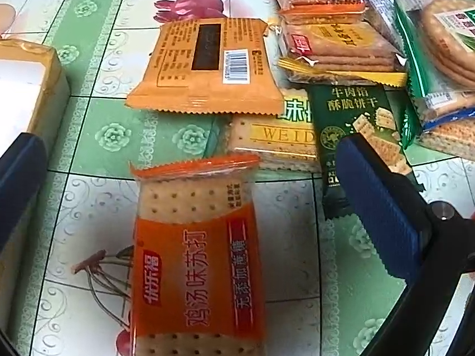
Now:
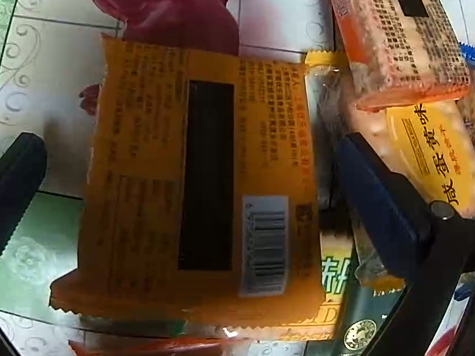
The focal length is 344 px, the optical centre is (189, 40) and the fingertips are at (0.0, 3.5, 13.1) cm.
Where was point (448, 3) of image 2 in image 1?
out of view
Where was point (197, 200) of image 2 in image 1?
[202, 52]
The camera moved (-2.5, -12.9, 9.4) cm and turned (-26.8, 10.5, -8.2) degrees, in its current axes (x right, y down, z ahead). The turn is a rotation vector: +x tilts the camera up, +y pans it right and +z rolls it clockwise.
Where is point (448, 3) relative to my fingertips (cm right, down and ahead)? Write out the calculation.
Same point in image 1: out of view, so can't triangulate
Depth by eye ≈ 16.8 cm
Right of the camera ≈ 16.1 cm
Down from the camera ≈ -2.3 cm
From the fingertips = (right, down, depth) − fingertips = (16.1, -2.3, 16.8) − (0.0, 3.5, 13.1) = (16.1, -5.8, 3.7) cm
If I closed now, would that point be between the fingertips? no
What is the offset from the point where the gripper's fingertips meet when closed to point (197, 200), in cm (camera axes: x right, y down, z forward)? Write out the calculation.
Same point in image 1: (202, 52)
Lens distortion: large, but it has little effect on this depth
Corrected for the turn = (202, 52) rotated by (26.8, -10.5, 8.2) degrees = (146, -123)
Disparity in y = -123 − 200 = -323 px
Pixels from centre = -123 − 40 = -163 px
Depth = (focal length × move down − pixels from centre × move ahead) ÷ disparity = (344 × (-12.9) − (-163) × 9.4) ÷ (-323) = (-4437.6 − (-1532.2)) ÷ (-323) = -2905.4 ÷ (-323) = 9.0 cm
Right of the camera ≈ 0.2 cm
Down from the camera ≈ 4.6 cm
From the fingertips = (right, down, depth) − fingertips = (0.2, 4.6, 9.0) − (0.0, 3.5, 13.1) = (0.2, 1.1, -4.1) cm
If I closed now, would that point be between the fingertips? maybe
